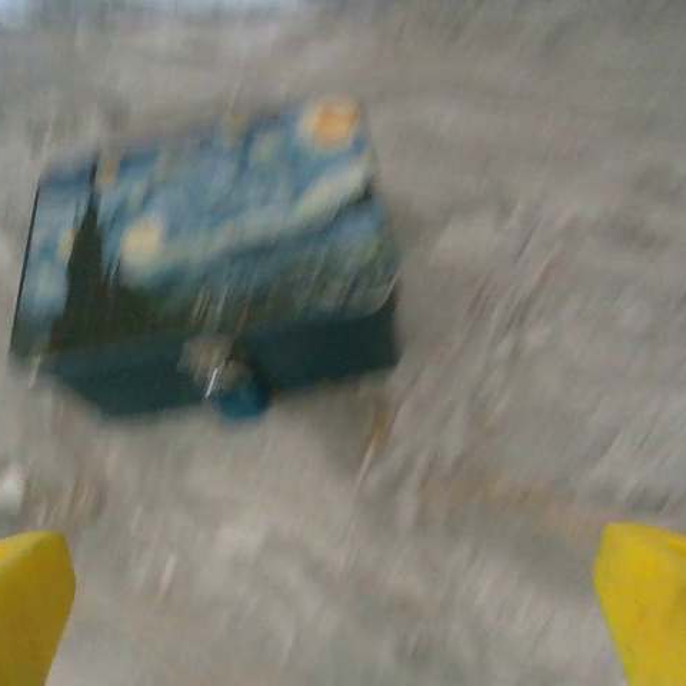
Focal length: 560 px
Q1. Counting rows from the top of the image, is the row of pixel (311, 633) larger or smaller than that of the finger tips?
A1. Larger

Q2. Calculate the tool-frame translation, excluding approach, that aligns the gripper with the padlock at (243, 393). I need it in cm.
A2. 4.1 cm to the left; 6.5 cm down

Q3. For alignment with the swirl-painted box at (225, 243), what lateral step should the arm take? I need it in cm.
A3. 4.7 cm to the left

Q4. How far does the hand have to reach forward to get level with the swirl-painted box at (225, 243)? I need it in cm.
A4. Approximately 18.0 cm

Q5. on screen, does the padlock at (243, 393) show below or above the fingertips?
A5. Above

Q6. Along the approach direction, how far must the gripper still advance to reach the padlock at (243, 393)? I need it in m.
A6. Approximately 0.165 m

